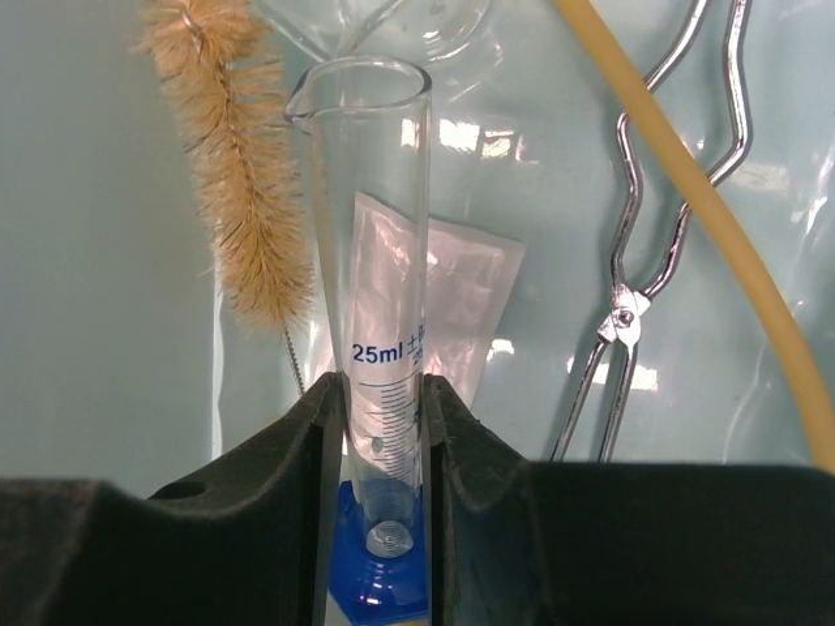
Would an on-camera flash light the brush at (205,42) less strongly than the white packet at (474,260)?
no

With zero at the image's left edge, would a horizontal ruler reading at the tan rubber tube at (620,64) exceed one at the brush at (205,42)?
yes

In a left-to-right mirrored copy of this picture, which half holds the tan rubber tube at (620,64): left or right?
left

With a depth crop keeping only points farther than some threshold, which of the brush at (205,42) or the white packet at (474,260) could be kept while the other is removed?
the white packet

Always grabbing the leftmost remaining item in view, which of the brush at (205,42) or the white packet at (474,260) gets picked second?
the white packet

